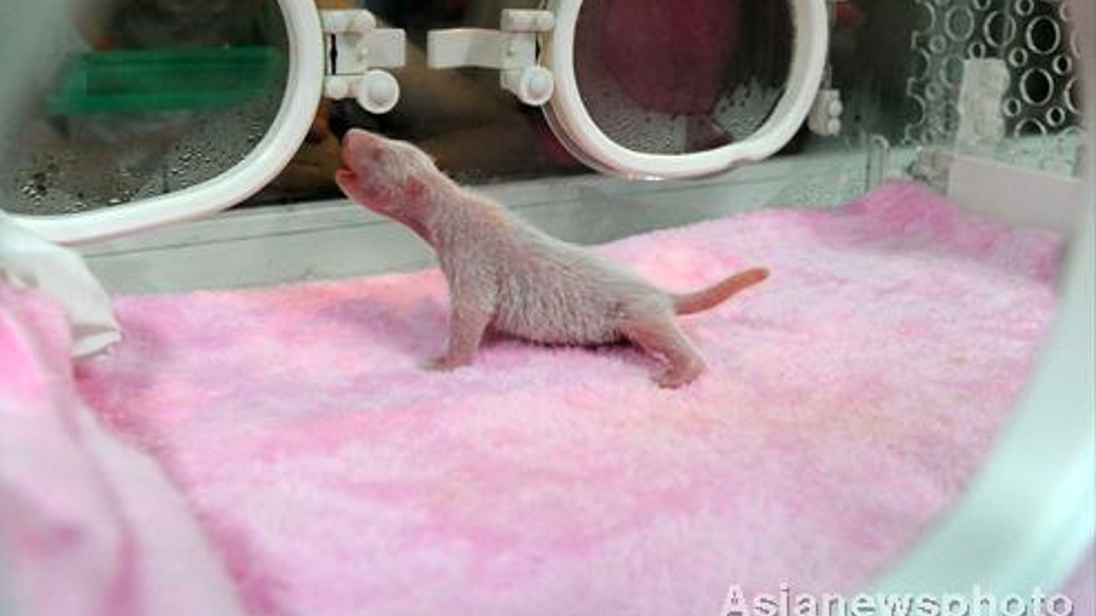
The estimated depth of the spot at pixel [561, 265] from the camera is 900 millimetres.
Along the camera's viewing axis, the pink hairless cub at pixel [523, 267] is 897 millimetres out.
The spot at pixel [1094, 399] lies at roughly 647 millimetres from the camera.
A string stretched from the spot at pixel [1094, 399] to the pink hairless cub at pixel [523, 267] would measure 319 millimetres.
Along the camera's viewing axis, the spot at pixel [452, 138] is 1067 millimetres out.
